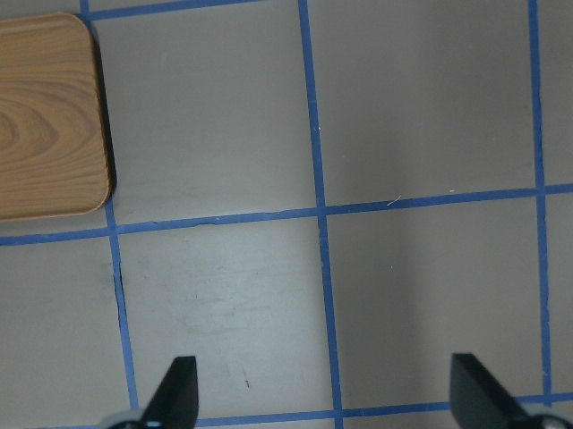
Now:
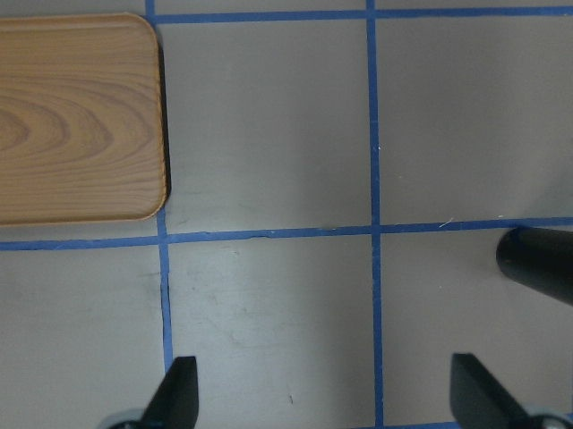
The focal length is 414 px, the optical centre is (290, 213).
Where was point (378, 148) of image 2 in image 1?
[318, 128]
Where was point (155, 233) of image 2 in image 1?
[104, 225]
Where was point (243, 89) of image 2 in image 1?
[179, 78]
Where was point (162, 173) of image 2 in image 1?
[104, 166]
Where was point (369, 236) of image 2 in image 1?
[315, 218]
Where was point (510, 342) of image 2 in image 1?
[470, 321]
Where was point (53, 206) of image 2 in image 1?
[8, 204]
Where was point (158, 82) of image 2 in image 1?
[96, 77]
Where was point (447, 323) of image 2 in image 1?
[401, 304]
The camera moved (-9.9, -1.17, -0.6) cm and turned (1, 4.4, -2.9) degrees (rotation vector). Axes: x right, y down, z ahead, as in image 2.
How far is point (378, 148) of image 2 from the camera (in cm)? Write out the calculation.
Match in image 1: (318, 128)
Lens distortion: small
Corrected for the turn = (318, 128) rotated by (-1, -4.4, 2.9) degrees = (290, 136)
Shift in x = 290 - 378 = -88 px
Pixels from centre = 290 - 290 = 0 px
Depth = (focal length * move right - pixels from centre * move ahead) / shift = (414 * (-9.9) - 0 * (-0.6)) / (-88) = (-4098.6 - 0) / (-88) = -4098.6 / (-88) = 46.6 cm
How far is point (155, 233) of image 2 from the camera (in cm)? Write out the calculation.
Match in image 1: (104, 225)
Lens distortion: small
Corrected for the turn = (104, 225) rotated by (-1, -4.4, 2.9) degrees = (64, 222)
Shift in x = 64 - 155 = -91 px
Pixels from centre = 64 - 290 = -226 px
Depth = (focal length * move right - pixels from centre * move ahead) / shift = (414 * (-9.9) - (-226) * (-0.6)) / (-91) = (-4098.6 - 135.6) / (-91) = -4234.2 / (-91) = 46.5 cm
